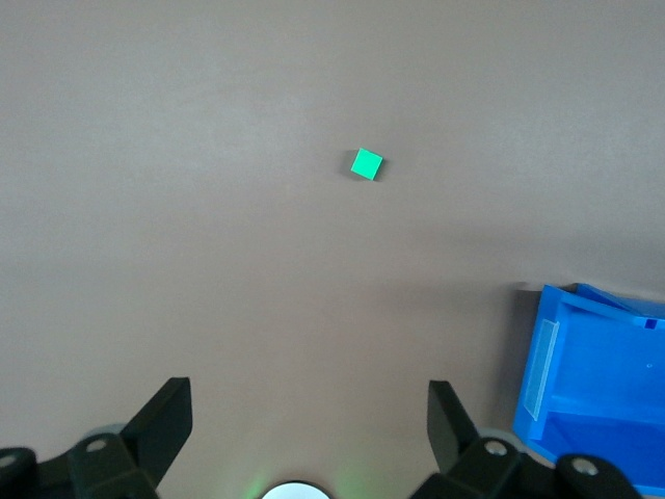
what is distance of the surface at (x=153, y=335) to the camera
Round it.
around 67 centimeters

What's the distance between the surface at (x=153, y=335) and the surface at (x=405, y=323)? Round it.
around 42 centimeters

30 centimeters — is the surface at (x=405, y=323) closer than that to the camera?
no

